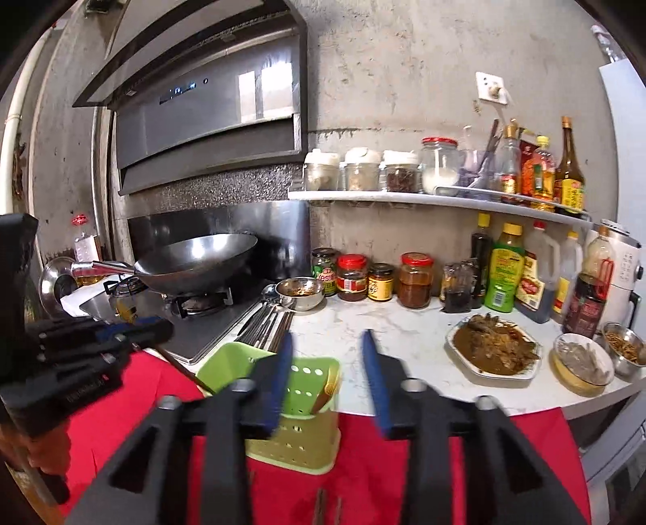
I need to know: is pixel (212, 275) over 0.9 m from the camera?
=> No.
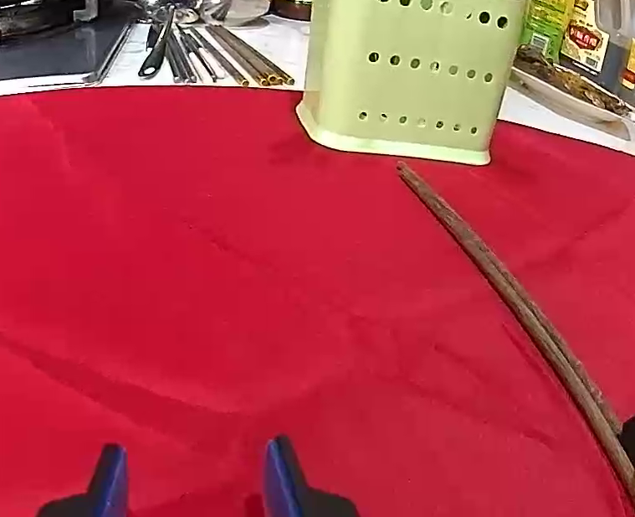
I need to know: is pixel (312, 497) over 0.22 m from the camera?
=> No.
